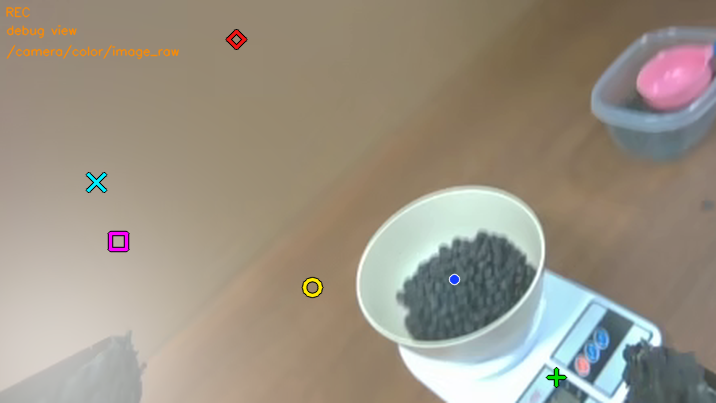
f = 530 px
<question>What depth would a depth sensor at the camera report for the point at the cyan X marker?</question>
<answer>581mm</answer>
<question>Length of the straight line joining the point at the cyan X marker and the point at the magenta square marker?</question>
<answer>75mm</answer>
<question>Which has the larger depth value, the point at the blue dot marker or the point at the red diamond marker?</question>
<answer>The point at the red diamond marker</answer>
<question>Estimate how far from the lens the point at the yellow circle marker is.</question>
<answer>635mm</answer>
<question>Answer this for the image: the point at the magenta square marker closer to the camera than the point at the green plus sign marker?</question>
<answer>No</answer>
